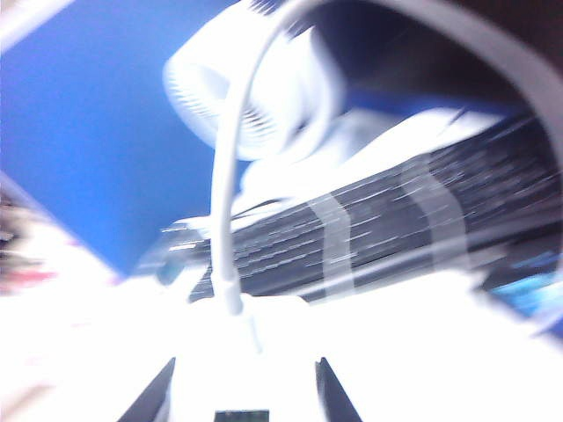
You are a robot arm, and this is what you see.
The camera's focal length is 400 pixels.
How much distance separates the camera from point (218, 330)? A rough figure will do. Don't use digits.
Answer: Nine centimetres.
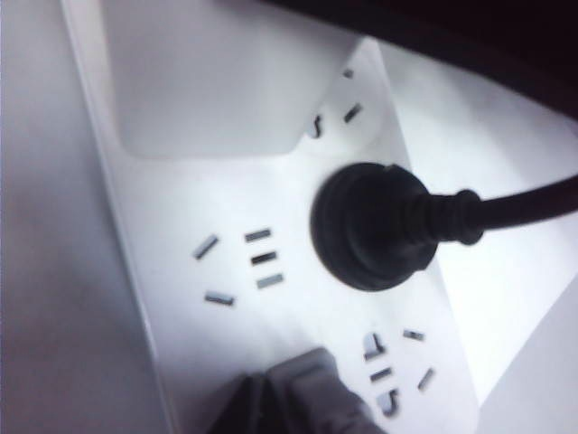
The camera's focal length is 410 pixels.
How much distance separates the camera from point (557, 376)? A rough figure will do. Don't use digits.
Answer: Eighteen centimetres.
